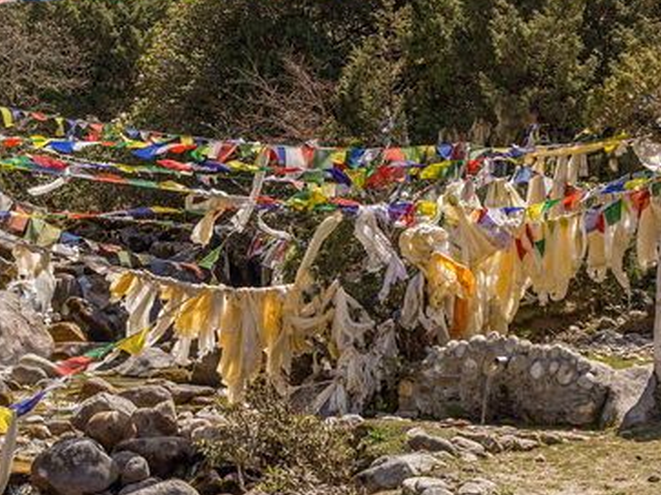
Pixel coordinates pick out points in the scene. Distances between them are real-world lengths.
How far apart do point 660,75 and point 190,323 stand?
23.8ft

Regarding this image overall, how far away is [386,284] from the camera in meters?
14.9

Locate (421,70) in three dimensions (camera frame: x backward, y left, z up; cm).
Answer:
(-2226, -131, 255)

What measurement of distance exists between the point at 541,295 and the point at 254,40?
1070 centimetres

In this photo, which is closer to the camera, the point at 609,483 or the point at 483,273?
the point at 609,483

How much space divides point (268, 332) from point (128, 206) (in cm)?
1077

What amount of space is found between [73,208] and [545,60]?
305 inches

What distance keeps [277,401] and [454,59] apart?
9.03 m

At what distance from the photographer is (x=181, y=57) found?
85.4 ft

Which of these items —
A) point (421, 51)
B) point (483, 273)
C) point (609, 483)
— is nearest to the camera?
point (609, 483)

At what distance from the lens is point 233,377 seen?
1424 cm

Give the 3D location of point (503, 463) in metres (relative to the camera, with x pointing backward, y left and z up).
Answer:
(-12.58, -1.41, -1.75)

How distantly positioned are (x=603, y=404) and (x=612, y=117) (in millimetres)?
5731

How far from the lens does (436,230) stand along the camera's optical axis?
48.4 ft

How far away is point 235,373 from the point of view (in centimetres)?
1424

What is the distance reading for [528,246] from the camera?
15172mm

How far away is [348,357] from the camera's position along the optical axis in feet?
49.0

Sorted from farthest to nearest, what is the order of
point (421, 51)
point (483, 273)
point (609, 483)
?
point (421, 51)
point (483, 273)
point (609, 483)

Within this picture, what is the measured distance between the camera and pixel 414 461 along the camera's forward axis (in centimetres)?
1238

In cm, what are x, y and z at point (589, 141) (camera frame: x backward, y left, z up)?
(-1965, -329, 136)

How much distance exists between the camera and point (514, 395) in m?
14.2
